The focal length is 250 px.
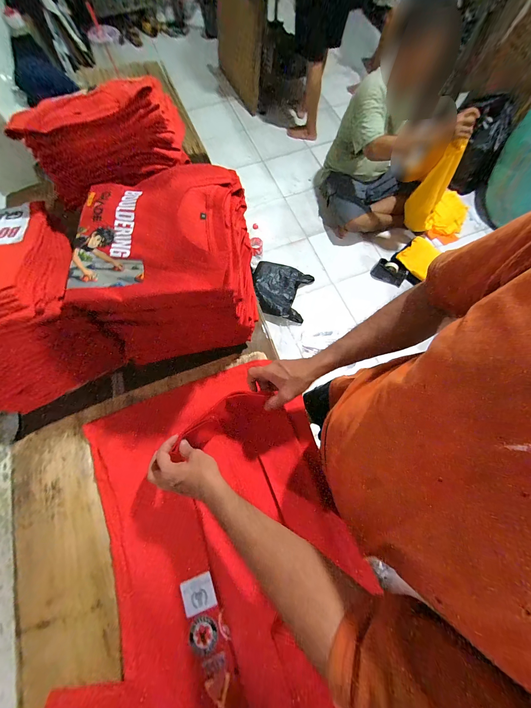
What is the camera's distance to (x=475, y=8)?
4.635 ft

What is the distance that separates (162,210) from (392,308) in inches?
16.25

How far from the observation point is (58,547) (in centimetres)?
48.2

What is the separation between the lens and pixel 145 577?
463 millimetres

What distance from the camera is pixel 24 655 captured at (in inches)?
16.74

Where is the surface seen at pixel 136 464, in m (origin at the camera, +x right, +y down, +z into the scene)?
(-0.276, 0.235, 0.527)

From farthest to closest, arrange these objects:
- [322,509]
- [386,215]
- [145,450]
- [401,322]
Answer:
[386,215] → [145,450] → [322,509] → [401,322]

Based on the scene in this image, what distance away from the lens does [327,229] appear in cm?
170.4

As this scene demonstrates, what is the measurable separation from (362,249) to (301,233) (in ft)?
1.431

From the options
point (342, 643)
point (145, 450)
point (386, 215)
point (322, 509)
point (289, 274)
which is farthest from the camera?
point (386, 215)

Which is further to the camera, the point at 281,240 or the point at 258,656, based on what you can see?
the point at 281,240

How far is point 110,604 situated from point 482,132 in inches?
111.72

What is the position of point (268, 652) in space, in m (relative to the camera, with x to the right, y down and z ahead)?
(0.005, 0.506, 0.419)

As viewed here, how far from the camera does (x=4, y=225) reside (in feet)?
1.597

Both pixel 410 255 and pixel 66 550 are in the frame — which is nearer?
pixel 66 550

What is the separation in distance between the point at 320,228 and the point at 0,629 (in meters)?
2.131

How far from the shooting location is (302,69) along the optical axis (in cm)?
174.6

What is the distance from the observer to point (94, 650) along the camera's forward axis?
0.428m

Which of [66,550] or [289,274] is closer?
[66,550]

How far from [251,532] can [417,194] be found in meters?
2.036

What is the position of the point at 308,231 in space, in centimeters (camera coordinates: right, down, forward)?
(31.3, -88.9, 179.1)

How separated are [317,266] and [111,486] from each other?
1580mm

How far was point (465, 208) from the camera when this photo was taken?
5.873ft
